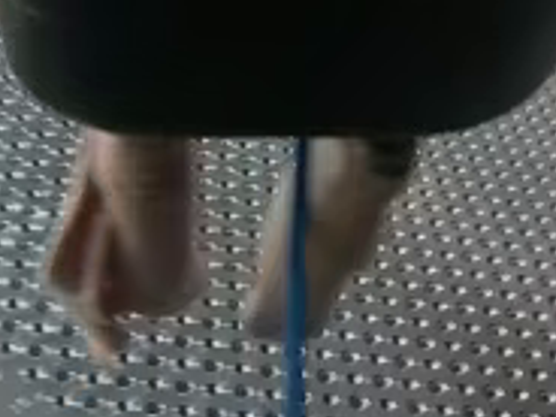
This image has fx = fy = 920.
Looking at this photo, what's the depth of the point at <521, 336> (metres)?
0.507 m
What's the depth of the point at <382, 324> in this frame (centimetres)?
49.0 cm
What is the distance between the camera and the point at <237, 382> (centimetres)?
43.8 cm
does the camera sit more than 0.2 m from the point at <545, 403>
yes
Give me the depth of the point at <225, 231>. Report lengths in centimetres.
52.1 cm
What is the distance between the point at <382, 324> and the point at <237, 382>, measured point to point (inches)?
3.7 in
